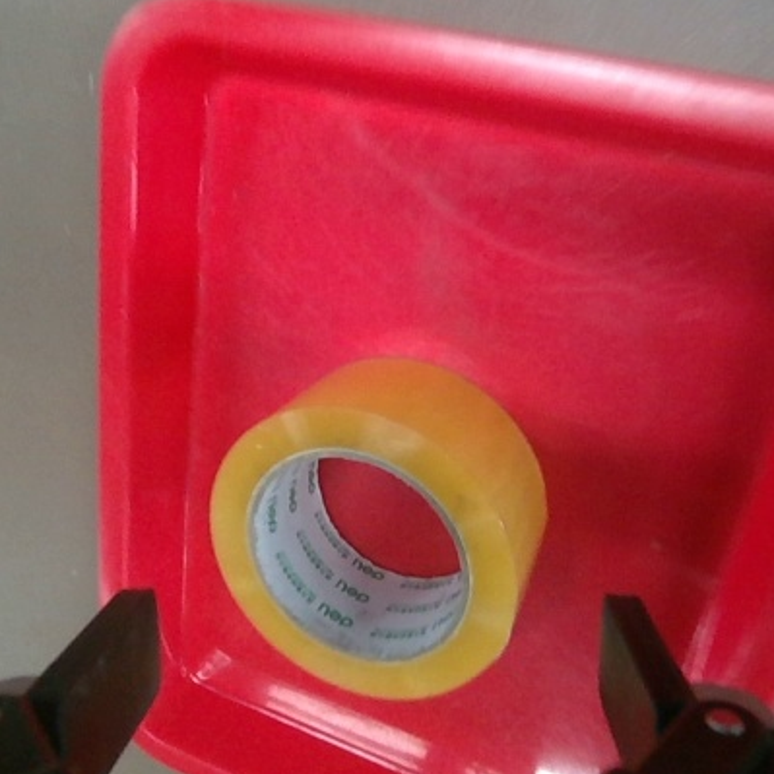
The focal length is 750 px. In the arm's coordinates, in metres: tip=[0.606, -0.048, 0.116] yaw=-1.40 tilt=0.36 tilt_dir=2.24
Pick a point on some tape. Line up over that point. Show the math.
Tape: at (379, 631)
Where the gripper would land: (481, 460)
Gap right in the image ≈ -0.039 m
Gap up in the image ≈ -0.079 m
Image right, in the arm's axes = (cos(yaw), sin(yaw)) = (cos(-1.40), sin(-1.40)) = (0.170, -0.985)
Image up, in the arm's axes = (-sin(yaw), cos(yaw)) = (0.985, 0.170)
Move = gap right · image right + gap up · image up = -0.039 · (0.170, -0.985) + (-0.079) · (0.985, 0.170) = (-0.084, 0.025) m
Goal = tip + move = (0.606, -0.048) + (-0.084, 0.025) = (0.522, -0.023) m
Distance to move = √((-0.084)² + 0.025²) = 0.088 m
Lined up before moving (within 0.02 m)? 0.088 ≥ 0.02, so no
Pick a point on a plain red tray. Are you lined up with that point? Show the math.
Plain red tray: at (697, 272)
Where the gripper would land: (481, 460)
Gap right in the image ≈ 0.060 m
Gap up in the image ≈ 0.056 m
Image right, in the arm's axes = (cos(yaw), sin(yaw)) = (cos(-1.40), sin(-1.40)) = (0.170, -0.985)
Image up, in the arm's axes = (-sin(yaw), cos(yaw)) = (0.985, 0.170)
Move = gap right · image right + gap up · image up = 0.060 · (0.170, -0.985) + 0.056 · (0.985, 0.170) = (0.065, -0.050) m
Goal = tip + move = (0.606, -0.048) + (0.065, -0.050) = (0.671, -0.098) m
Distance to move = √(0.065² + (-0.050)²) = 0.082 m
Lined up (within 0.02 m)? 0.082 ≥ 0.02, so no
